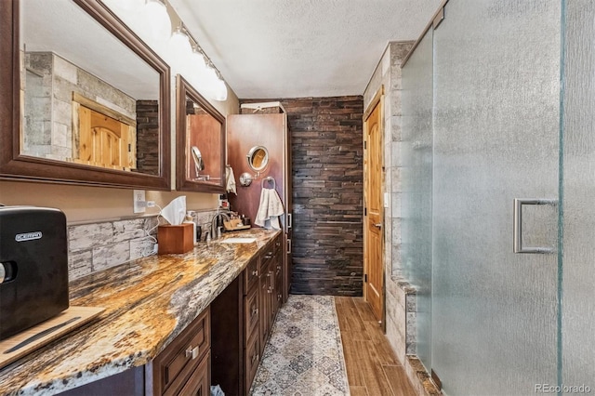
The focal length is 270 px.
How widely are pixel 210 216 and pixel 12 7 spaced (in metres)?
1.73

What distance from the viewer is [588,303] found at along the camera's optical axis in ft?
2.51

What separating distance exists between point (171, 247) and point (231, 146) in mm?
1592

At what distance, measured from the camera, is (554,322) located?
0.81 meters

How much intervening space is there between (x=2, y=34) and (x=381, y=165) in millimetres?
2297

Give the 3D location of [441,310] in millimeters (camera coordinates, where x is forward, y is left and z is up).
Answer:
(1454, -773, -603)

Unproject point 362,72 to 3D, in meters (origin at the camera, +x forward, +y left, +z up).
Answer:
(2.66, -0.64, 1.23)

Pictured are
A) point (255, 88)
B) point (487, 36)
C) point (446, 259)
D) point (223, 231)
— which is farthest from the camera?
point (255, 88)

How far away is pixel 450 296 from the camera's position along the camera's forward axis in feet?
4.46

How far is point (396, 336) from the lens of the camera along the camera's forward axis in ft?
6.62

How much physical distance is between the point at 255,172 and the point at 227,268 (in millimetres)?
1727

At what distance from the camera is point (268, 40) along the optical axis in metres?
2.07

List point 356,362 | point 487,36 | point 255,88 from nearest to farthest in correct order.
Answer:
point 487,36 < point 356,362 < point 255,88

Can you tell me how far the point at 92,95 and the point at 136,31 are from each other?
51 centimetres

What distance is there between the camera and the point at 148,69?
4.62 ft

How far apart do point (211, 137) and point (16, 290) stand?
1880 mm

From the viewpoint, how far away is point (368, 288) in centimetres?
298

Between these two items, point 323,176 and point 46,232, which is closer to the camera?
point 46,232

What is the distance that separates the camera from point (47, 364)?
1.67 feet

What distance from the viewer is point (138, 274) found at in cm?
112

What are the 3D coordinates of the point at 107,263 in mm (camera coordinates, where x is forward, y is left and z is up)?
(1179, 829, -286)

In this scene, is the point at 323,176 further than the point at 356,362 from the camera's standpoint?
Yes

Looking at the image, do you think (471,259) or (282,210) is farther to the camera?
(282,210)
